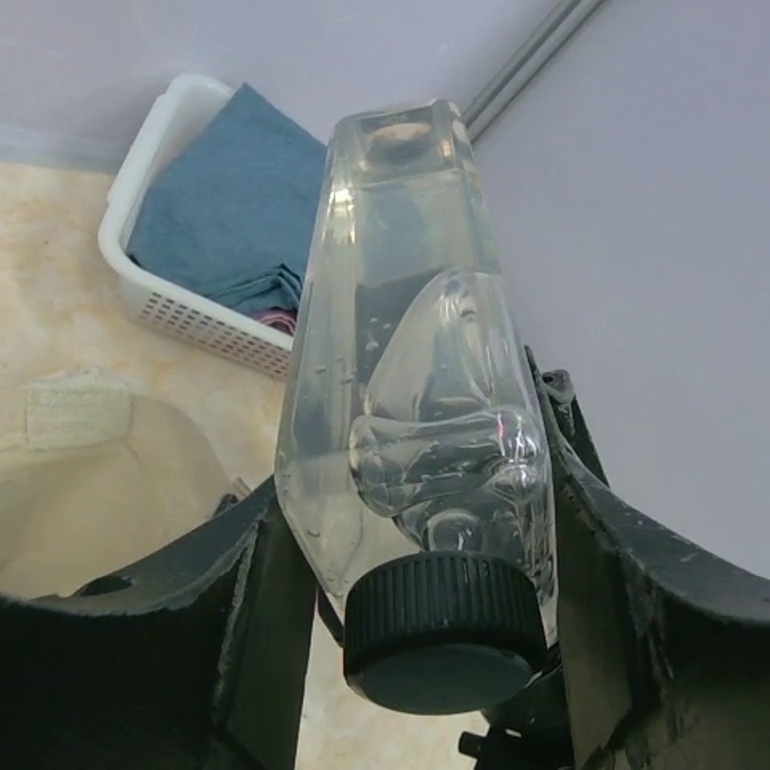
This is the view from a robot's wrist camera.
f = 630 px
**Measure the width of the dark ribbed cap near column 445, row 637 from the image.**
0.033 m

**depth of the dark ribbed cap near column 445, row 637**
0.097 m

